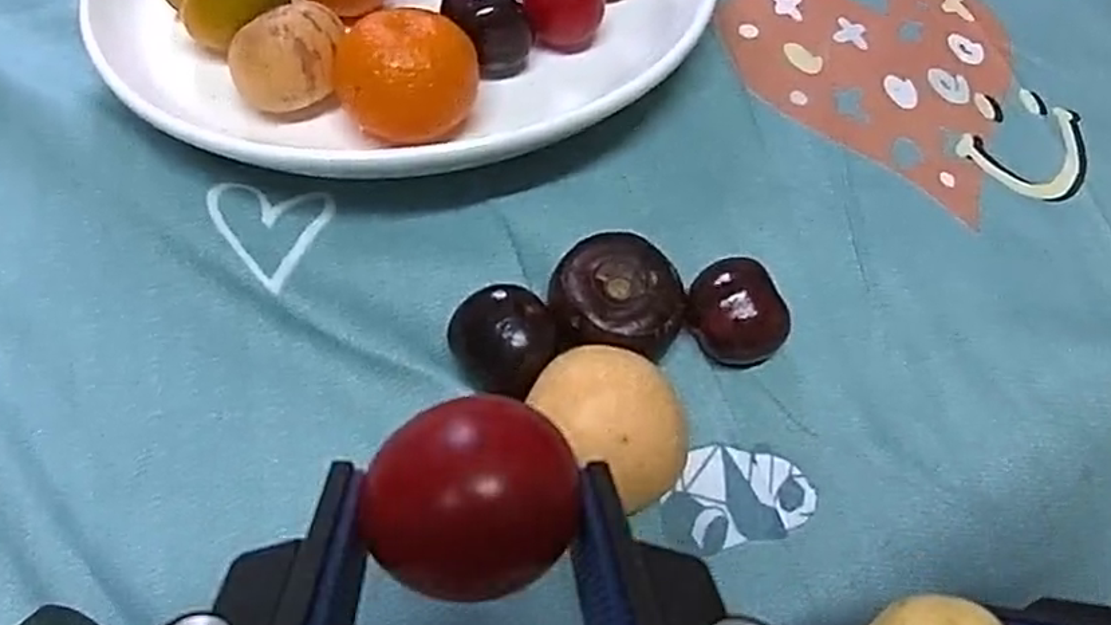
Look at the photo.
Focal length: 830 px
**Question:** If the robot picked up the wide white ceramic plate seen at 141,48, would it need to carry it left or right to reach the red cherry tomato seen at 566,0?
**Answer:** right

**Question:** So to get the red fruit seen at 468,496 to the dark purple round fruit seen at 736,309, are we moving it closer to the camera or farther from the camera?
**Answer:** farther

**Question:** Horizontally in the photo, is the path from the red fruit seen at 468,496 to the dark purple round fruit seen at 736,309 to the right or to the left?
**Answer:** right

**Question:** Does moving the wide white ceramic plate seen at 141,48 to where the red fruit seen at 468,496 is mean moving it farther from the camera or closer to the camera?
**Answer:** closer

